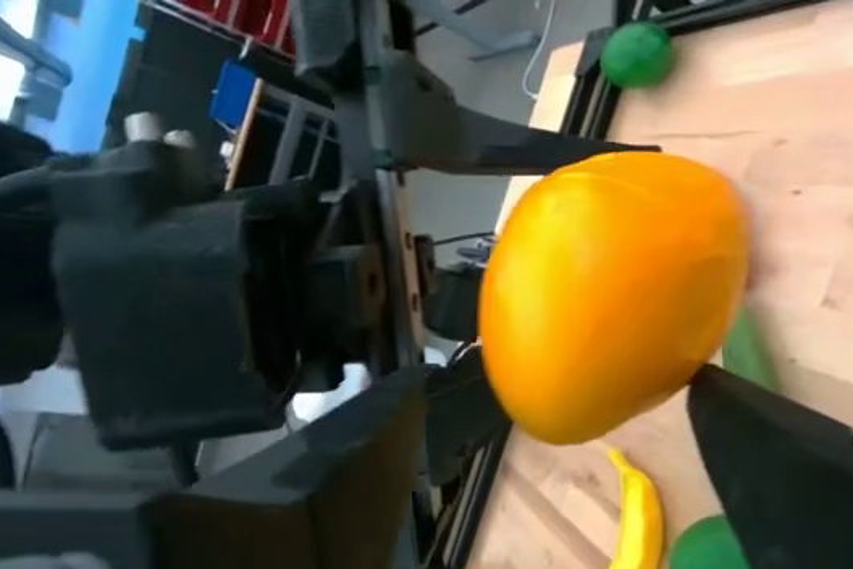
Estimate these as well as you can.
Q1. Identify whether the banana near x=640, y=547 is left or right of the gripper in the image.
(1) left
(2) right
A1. (2)

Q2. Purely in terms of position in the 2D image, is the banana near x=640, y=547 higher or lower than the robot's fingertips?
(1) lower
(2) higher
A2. (1)

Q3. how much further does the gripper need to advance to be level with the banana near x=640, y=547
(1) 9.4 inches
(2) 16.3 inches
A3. (1)

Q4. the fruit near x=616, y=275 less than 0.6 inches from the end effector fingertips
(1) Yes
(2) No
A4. (2)

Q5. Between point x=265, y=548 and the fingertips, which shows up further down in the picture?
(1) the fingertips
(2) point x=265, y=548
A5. (2)

